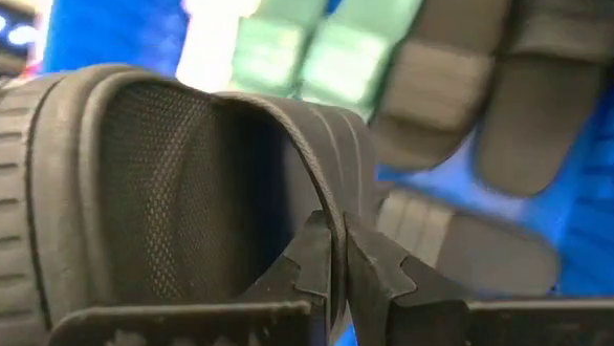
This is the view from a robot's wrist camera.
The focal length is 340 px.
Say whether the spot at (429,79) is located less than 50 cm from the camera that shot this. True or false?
True.

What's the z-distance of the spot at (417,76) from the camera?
34.4 cm.

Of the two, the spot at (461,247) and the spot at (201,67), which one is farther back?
The spot at (201,67).

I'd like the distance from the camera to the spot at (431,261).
33.6 cm.

